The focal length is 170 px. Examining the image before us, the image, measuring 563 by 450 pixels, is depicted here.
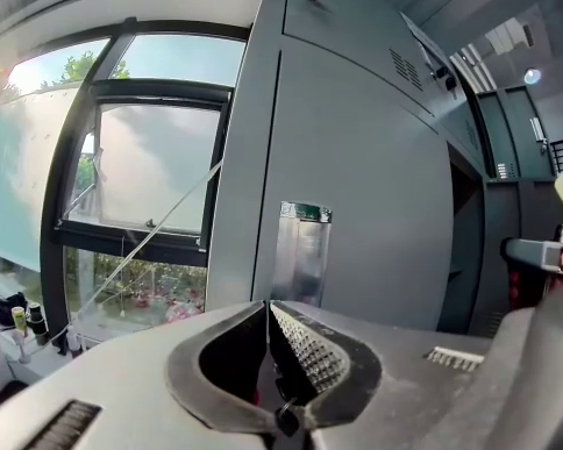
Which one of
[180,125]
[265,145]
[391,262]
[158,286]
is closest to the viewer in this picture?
[265,145]

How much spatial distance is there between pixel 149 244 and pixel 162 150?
533 millimetres

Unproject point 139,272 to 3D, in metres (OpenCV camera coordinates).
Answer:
(-1.037, 0.366, 1.038)

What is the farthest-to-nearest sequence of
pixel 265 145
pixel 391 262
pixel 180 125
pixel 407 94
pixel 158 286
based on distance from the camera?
1. pixel 158 286
2. pixel 180 125
3. pixel 407 94
4. pixel 391 262
5. pixel 265 145

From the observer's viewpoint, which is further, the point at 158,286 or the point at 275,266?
the point at 158,286

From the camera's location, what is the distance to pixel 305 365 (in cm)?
7.7

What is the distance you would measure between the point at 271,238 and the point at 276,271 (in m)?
0.023

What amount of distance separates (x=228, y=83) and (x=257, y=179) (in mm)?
1117

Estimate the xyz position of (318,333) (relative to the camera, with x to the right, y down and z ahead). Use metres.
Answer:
(0.017, 0.049, 0.073)

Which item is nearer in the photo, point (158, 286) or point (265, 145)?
point (265, 145)

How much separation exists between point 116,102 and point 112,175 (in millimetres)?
438

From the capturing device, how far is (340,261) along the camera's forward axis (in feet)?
0.461

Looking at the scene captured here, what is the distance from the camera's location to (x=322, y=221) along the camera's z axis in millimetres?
133

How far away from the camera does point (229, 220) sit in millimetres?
111

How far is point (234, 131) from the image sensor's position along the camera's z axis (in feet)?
0.363

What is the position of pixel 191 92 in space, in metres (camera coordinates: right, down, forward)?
(-0.471, -0.716, 0.728)

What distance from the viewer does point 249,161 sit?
0.379 ft

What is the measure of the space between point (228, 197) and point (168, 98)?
3.522 feet

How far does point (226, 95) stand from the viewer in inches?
31.06

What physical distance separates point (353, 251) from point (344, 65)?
0.196 meters

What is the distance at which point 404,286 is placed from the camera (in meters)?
0.167

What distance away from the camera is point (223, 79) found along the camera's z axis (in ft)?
2.708

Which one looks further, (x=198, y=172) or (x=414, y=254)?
(x=198, y=172)
